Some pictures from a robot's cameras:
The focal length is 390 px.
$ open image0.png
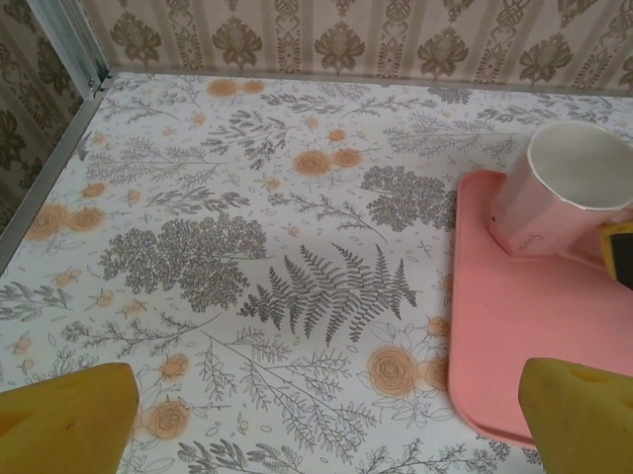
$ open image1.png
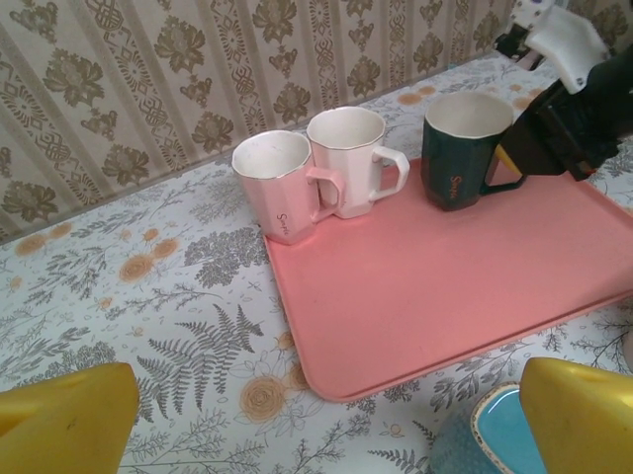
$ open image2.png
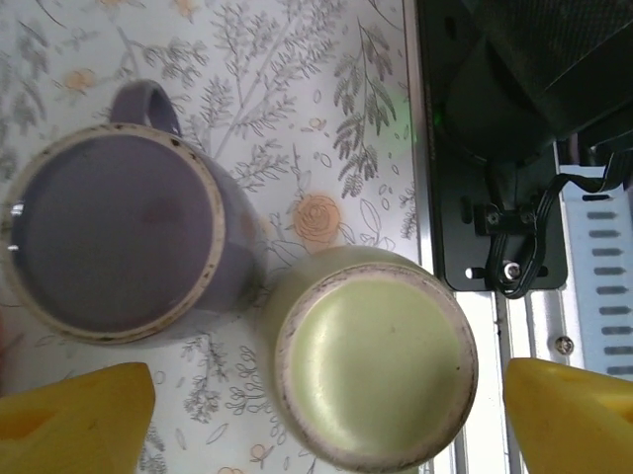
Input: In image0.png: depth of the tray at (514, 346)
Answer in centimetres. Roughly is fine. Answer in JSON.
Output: {"value_cm": 32}
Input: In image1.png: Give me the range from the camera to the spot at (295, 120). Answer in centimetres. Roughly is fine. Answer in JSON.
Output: {"value_cm": 67}
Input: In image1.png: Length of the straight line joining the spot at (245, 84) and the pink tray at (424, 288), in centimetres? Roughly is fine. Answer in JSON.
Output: {"value_cm": 42}
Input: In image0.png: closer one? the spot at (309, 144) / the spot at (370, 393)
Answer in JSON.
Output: {"value": "spot at (370, 393)"}
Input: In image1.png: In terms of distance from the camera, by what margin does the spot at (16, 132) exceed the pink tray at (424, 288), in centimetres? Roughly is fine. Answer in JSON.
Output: {"value_cm": 10}
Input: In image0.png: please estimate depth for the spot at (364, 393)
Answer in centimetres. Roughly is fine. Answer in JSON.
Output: {"value_cm": 30}
